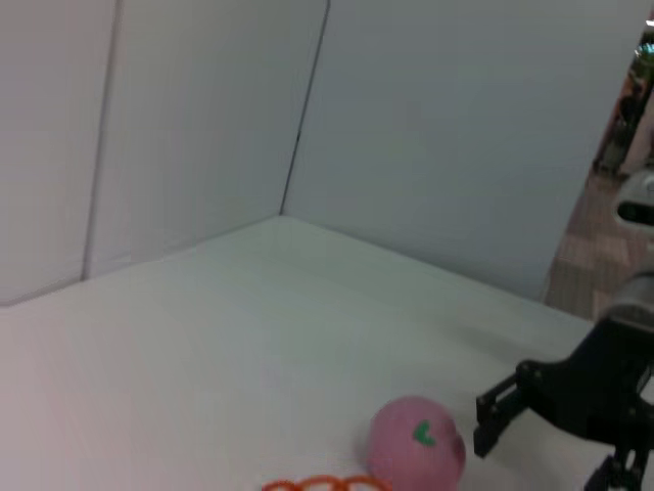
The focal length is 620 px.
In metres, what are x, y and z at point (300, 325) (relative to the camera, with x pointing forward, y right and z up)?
(0.593, -0.018, -0.074)

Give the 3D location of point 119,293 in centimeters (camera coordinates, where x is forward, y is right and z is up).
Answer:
(57.5, -18.5, -4.1)

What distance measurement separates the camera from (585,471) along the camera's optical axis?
471mm

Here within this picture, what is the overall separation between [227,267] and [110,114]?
0.22m

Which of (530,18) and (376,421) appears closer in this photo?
(376,421)

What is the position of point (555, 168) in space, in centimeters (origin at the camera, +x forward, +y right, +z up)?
(78.5, 29.4, 10.0)

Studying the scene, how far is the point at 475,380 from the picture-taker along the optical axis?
1.864ft

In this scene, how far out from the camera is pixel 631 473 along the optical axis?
36.1 centimetres

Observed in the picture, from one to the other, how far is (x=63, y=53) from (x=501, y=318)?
1.729 feet

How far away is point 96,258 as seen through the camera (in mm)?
580

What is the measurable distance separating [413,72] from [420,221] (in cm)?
19.8

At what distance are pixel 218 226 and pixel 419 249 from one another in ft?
0.93

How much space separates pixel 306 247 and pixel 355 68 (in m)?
0.25

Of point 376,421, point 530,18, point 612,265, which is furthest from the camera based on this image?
point 612,265

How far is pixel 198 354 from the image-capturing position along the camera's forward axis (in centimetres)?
50.5

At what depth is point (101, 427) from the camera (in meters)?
0.40

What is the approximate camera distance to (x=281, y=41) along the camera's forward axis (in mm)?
745

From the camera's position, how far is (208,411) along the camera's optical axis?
436mm

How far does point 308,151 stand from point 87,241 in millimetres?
396

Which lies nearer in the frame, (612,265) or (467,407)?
(467,407)

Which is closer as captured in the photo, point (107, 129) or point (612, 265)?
point (107, 129)

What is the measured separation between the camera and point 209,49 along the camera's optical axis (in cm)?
62.6

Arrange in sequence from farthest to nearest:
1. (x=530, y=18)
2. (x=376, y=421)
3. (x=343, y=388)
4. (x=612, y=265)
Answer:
(x=612, y=265) > (x=530, y=18) > (x=343, y=388) > (x=376, y=421)
